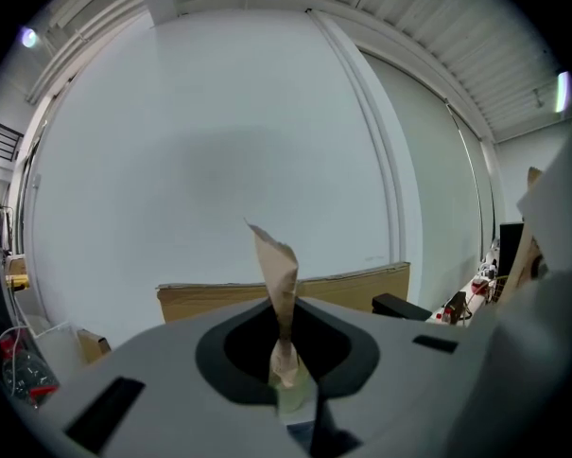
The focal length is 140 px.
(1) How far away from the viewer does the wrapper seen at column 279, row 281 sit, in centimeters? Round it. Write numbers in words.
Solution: Nine centimetres
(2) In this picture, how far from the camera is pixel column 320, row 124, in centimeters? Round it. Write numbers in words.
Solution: Thirty-two centimetres
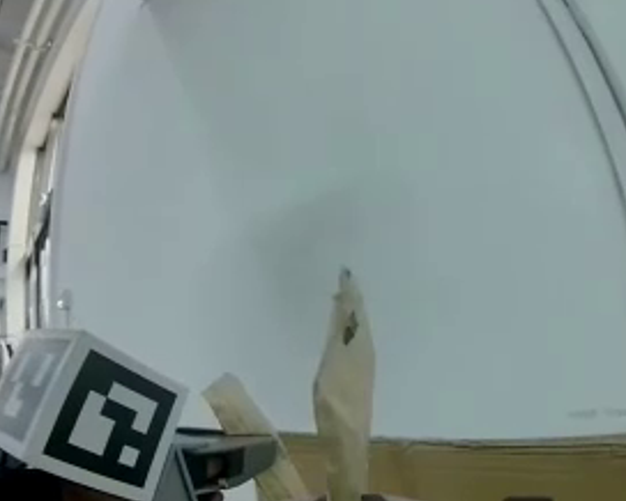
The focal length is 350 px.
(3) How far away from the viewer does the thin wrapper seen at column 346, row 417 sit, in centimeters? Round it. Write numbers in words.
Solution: Nine centimetres
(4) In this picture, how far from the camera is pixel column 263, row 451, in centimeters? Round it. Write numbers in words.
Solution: Twenty-four centimetres
